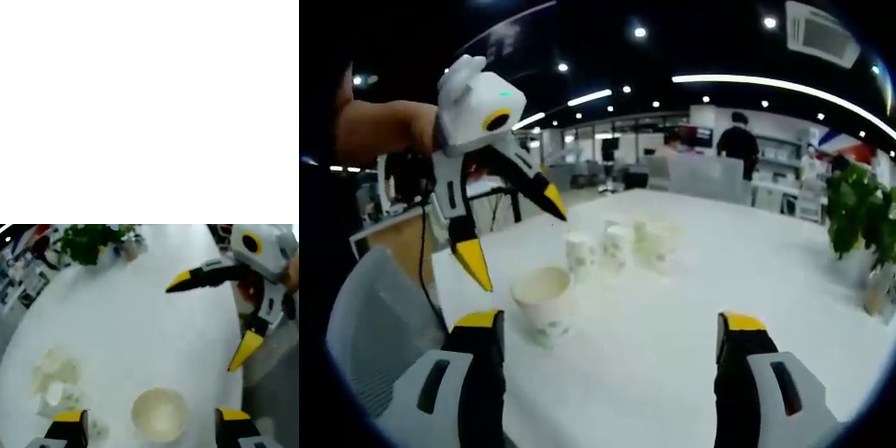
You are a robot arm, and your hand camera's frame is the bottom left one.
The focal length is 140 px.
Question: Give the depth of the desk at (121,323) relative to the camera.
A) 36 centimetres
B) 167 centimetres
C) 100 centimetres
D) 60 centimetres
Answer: A

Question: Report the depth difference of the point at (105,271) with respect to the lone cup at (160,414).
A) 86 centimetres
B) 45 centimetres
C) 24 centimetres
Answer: B

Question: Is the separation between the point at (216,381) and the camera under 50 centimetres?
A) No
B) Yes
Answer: B

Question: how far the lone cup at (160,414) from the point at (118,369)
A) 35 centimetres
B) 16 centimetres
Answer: B

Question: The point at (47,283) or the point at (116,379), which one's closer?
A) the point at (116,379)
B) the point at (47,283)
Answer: A

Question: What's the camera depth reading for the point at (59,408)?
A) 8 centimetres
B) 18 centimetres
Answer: B

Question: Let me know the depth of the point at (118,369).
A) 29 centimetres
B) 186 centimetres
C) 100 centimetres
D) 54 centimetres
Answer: A

